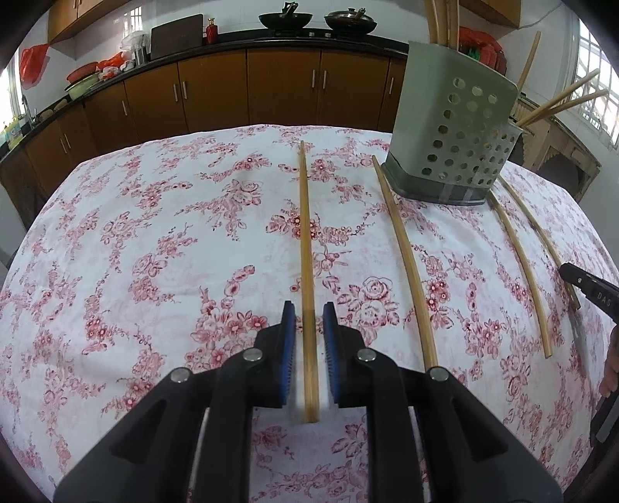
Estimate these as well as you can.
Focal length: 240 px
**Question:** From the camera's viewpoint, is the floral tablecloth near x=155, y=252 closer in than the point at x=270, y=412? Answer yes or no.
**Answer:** No.

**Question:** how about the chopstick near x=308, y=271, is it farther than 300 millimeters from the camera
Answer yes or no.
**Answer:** No.

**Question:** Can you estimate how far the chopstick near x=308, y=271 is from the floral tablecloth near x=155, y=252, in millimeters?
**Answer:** Straight-line distance, the floral tablecloth near x=155, y=252 to the chopstick near x=308, y=271: 112 millimeters.

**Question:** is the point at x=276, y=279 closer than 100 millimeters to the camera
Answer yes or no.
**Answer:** No.

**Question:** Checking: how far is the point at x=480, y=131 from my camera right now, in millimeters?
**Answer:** From where the picture was taken, the point at x=480, y=131 is about 141 millimeters away.

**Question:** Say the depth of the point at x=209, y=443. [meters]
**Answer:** The z-distance from the camera to the point at x=209, y=443 is 0.040 meters.

